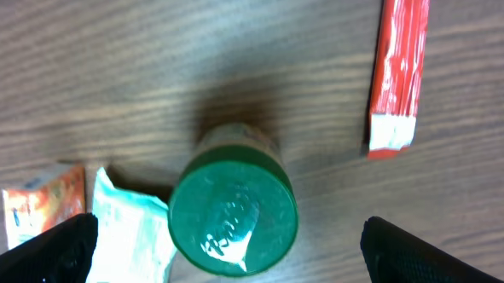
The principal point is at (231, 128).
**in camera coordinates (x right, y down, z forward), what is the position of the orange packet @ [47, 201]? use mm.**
(-122, 49, 182)

